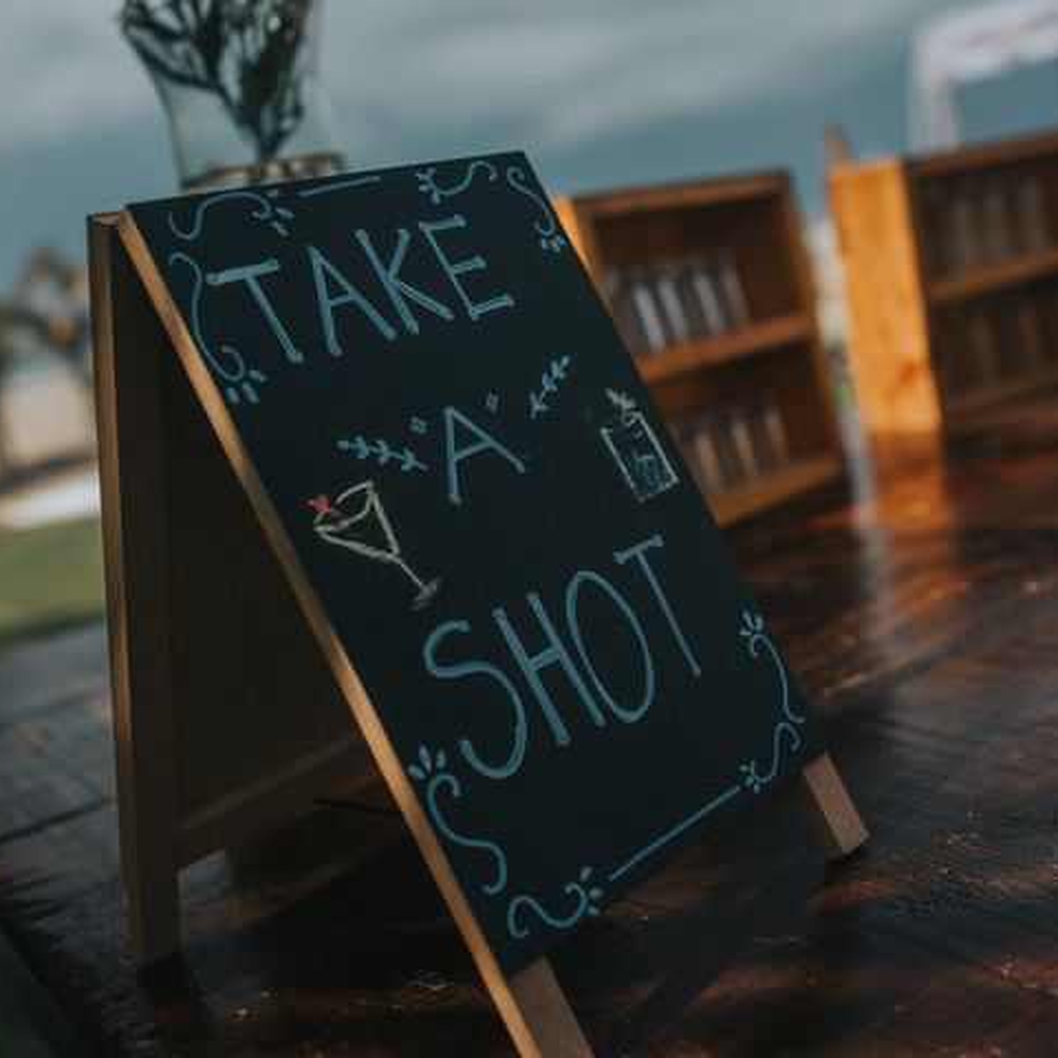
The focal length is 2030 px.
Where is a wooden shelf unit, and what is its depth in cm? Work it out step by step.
Location: (719, 331)
Edges: (657, 190), (794, 499)
Span in pixels = √((794 - 657)² + (499 - 190)²) = 338 px
True span ≈ 31.6 cm
Distance from the camera = focal length × true span / span in pixels = 2030 × 31.6 / 338 = 189.8 cm
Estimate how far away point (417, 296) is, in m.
0.951
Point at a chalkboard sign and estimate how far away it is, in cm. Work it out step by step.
Location: (483, 525)
Edges: (292, 188), (662, 862)
Span in pixels = √((662 - 292)² + (862 - 188)²) = 769 px
True span ≈ 34.5 cm
Distance from the camera = focal length × true span / span in pixels = 2030 × 34.5 / 769 = 91.1 cm
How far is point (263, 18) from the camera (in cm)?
129.9
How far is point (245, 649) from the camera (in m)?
1.022
